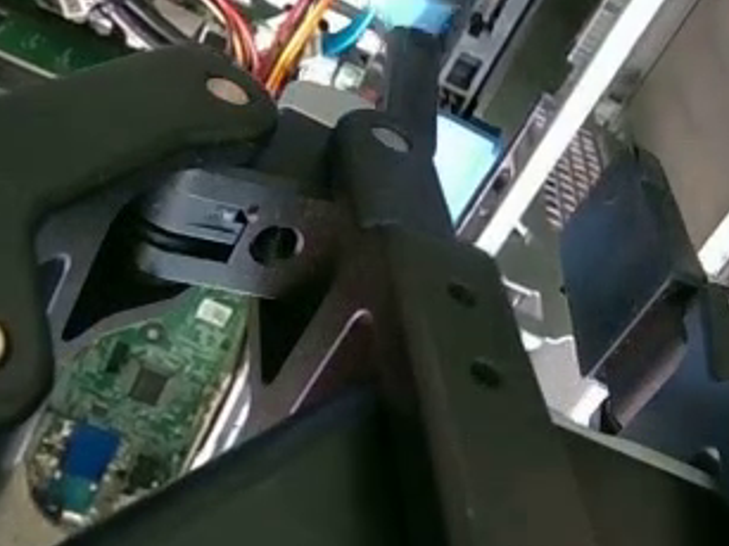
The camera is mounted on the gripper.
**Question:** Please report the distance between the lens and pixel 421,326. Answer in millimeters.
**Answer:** approximately 83 mm

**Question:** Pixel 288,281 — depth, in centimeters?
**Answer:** approximately 12 cm

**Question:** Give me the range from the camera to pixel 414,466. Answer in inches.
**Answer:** approximately 3 in

